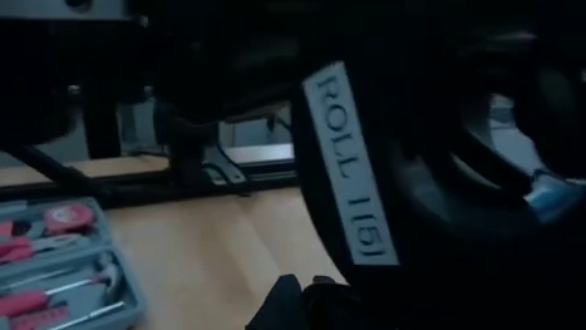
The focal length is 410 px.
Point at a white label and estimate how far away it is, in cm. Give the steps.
Position in the image: (328, 89)
Opposite edges: (322, 70), (376, 265)
Size in pixels = sqrt((376 - 322)^2 + (265 - 70)^2) = 202 px
Physical size: about 4.1 cm
Distance = focal length * physical size / size in pixels = 410 * 4.1 / 202 = 8.3 cm
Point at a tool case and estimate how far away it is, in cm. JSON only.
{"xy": [23, 291], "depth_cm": 41.6}
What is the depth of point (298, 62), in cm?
9.5
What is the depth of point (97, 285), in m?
0.430
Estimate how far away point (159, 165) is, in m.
0.716
